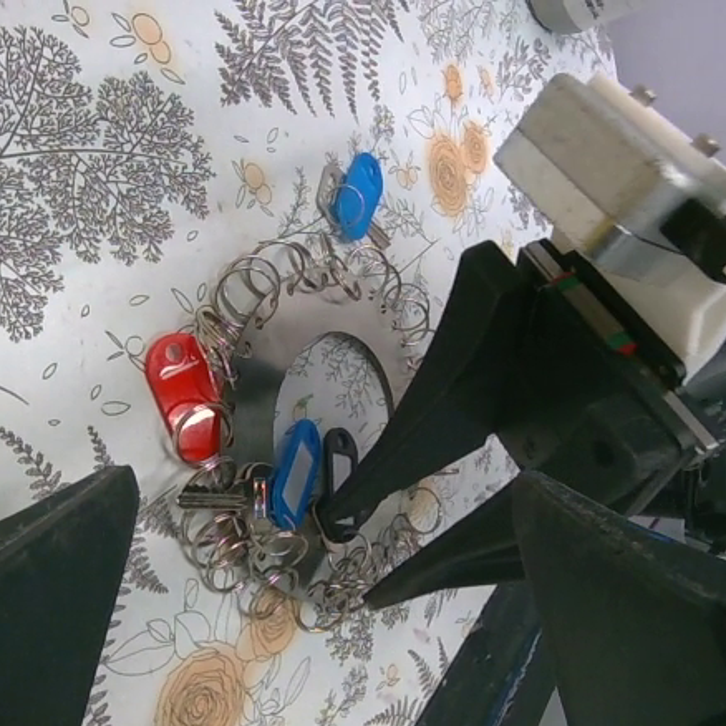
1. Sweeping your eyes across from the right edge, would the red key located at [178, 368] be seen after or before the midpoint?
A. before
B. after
B. after
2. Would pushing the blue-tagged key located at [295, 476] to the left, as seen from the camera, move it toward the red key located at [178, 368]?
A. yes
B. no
A. yes
